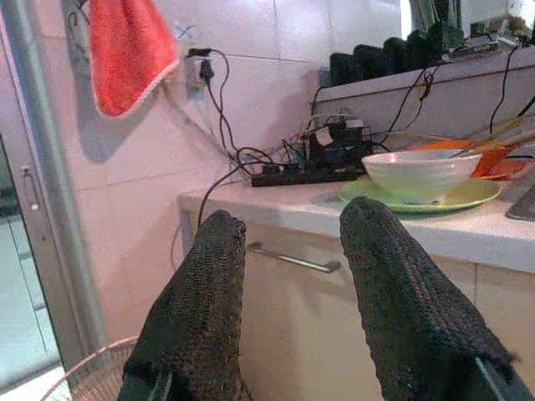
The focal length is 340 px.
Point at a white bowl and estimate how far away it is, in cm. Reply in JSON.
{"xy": [420, 175], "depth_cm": 43.2}
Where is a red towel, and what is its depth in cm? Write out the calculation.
Location: (135, 54)
Opposite edges: (91, 58), (177, 56)
Size in pixels = sqrt((177 - 91)**2 + (58 - 56)**2) = 86 px
Physical size ~ 15.0 cm
Distance = focal length * physical size / size in pixels = 340 * 15.0 / 86 = 59.3 cm
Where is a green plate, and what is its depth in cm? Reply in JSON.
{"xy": [474, 192], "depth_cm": 48.1}
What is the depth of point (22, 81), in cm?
67.0
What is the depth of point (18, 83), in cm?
67.5
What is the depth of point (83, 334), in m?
0.762
